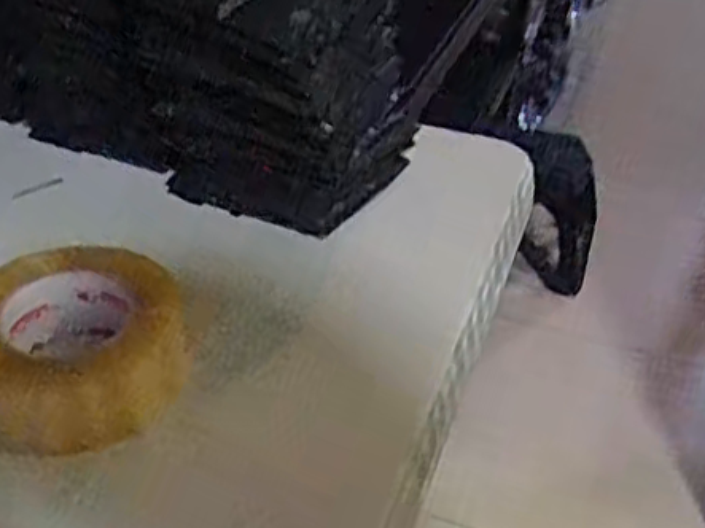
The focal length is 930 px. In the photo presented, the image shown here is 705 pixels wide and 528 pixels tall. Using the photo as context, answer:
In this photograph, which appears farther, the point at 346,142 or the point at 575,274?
the point at 575,274

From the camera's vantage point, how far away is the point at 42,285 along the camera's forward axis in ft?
1.83

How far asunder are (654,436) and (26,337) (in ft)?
4.84

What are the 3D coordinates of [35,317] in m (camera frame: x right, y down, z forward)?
(-0.193, 0.032, 0.562)

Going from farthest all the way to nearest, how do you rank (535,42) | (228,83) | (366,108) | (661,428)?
1. (535,42)
2. (661,428)
3. (366,108)
4. (228,83)

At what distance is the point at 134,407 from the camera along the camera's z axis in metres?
0.51

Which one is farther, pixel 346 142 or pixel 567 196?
pixel 567 196

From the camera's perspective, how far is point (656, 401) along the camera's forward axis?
1.79m

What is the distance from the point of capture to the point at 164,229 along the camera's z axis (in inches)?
29.01

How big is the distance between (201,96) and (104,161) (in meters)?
0.14

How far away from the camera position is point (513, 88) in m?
2.23

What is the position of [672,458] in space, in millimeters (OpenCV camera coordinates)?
(598, 365, 1772)

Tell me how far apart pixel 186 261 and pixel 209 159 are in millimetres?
89

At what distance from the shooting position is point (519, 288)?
5.905ft

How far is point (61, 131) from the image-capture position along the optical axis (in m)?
0.77

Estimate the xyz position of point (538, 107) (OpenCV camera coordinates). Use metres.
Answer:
(0.436, -0.367, 2.206)

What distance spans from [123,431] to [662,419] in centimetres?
146.3

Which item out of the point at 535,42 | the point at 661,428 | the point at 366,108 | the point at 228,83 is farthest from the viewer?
the point at 535,42

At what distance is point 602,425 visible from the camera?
5.852 ft

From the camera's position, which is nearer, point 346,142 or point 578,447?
point 346,142

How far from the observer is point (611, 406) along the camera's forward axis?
177.8 centimetres

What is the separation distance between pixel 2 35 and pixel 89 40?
104mm

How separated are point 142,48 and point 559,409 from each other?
1.36 metres
